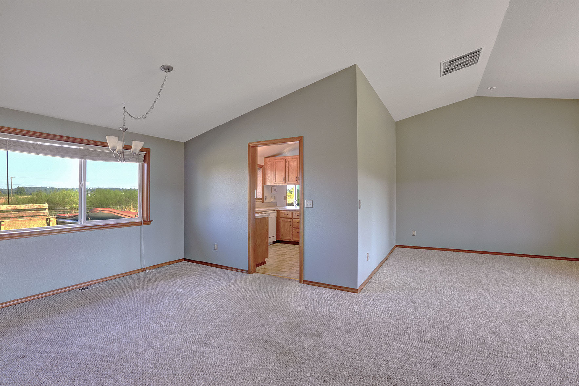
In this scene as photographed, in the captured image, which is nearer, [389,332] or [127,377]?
[127,377]

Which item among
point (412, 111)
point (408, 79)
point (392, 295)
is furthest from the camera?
point (412, 111)

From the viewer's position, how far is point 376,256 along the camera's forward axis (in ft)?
14.7

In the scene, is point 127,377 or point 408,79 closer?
point 127,377

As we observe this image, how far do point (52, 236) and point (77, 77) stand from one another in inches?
79.8

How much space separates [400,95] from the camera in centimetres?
468

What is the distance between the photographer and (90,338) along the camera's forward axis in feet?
8.00

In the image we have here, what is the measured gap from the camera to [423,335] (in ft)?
8.07

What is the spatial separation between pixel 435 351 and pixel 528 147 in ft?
16.4

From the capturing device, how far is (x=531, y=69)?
4109mm

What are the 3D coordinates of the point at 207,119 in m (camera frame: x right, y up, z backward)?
(-1.25, 1.13, -4.25)

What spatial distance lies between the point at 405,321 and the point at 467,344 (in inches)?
21.3

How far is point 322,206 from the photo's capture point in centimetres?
371

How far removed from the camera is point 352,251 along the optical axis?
3.48 meters

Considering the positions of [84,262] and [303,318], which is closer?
[303,318]

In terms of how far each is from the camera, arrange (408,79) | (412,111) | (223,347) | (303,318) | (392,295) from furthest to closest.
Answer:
(412,111) > (408,79) > (392,295) > (303,318) > (223,347)

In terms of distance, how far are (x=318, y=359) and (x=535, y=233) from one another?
5.43 m

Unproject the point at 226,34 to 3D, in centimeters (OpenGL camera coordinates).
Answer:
(-57, 144, -252)

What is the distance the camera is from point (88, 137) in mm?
3803

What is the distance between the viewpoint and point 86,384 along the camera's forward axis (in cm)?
185

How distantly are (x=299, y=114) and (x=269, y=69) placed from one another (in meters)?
0.83

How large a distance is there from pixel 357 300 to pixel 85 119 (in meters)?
4.13

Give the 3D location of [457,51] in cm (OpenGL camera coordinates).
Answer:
(211, 177, -349)
